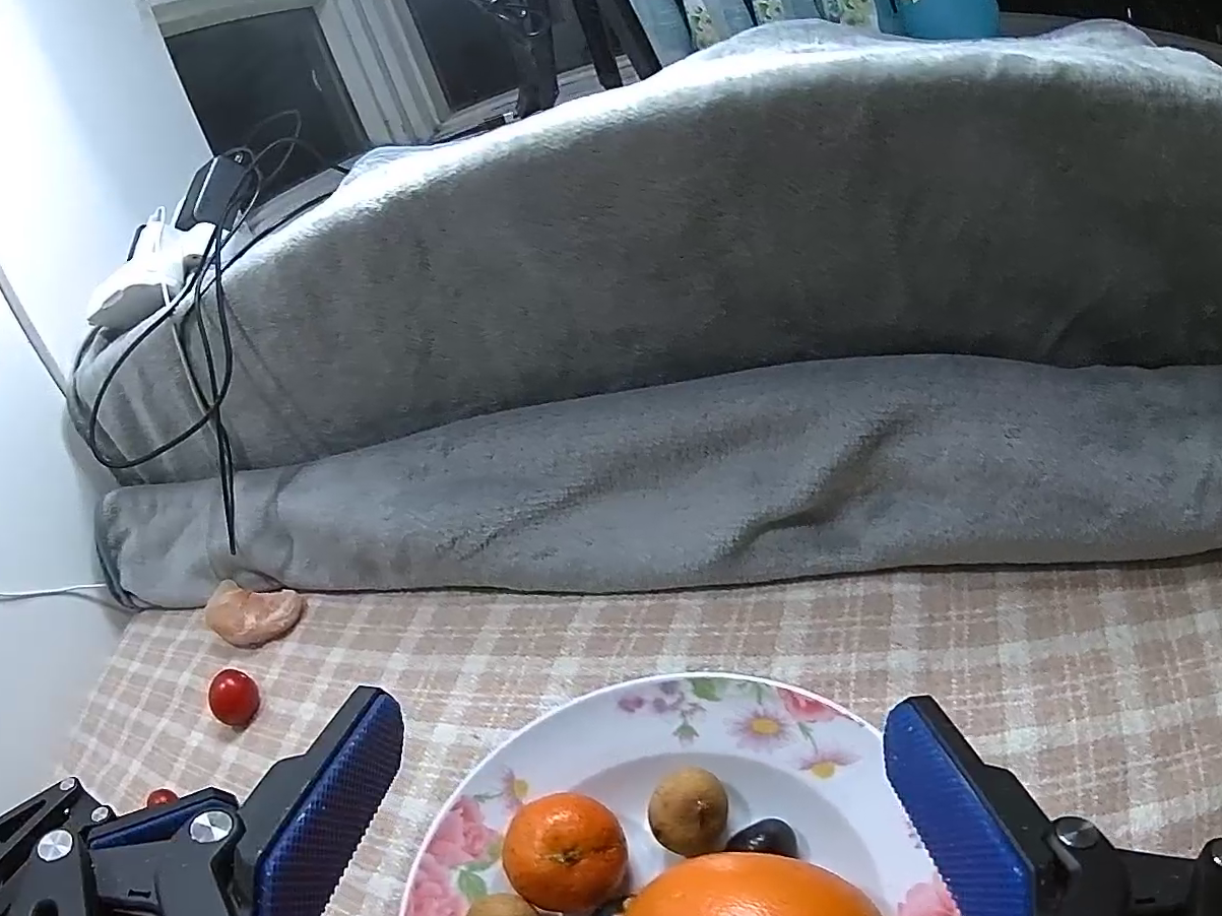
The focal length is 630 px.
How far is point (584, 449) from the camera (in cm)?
27.8
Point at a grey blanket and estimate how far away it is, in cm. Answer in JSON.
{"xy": [818, 467], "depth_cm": 24.4}
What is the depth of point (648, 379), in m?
0.280
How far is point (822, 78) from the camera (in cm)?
17.3
